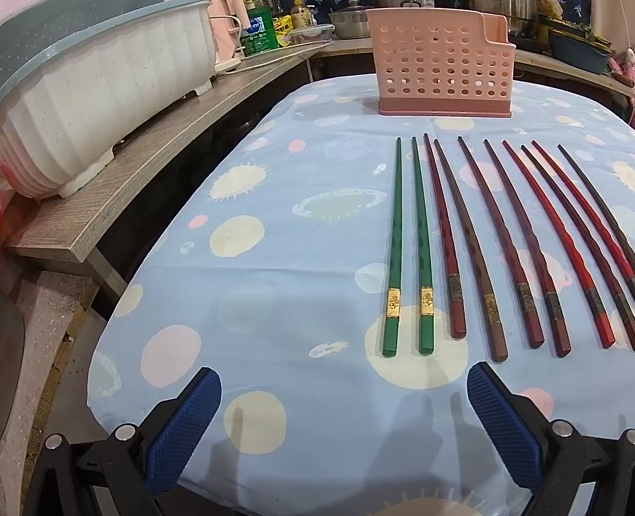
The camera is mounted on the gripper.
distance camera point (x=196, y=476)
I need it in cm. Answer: 11.6 cm
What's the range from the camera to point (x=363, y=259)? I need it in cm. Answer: 19.3 cm
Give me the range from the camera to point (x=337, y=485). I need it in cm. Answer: 10.5 cm
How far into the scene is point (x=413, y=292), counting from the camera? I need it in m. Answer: 0.167 m
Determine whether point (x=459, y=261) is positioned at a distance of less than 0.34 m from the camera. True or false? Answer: True
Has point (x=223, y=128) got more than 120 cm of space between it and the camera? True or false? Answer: False
